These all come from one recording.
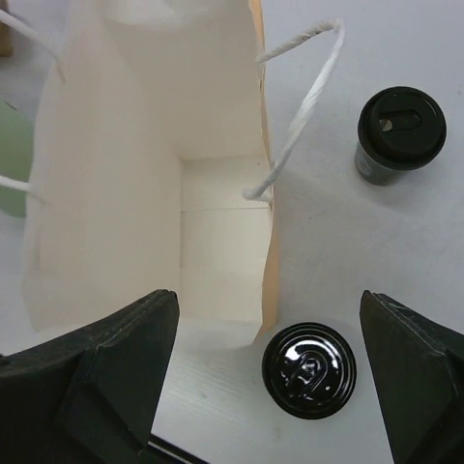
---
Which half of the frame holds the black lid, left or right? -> right
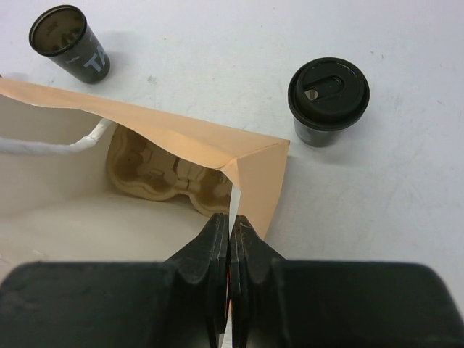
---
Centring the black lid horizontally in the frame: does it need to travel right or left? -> left
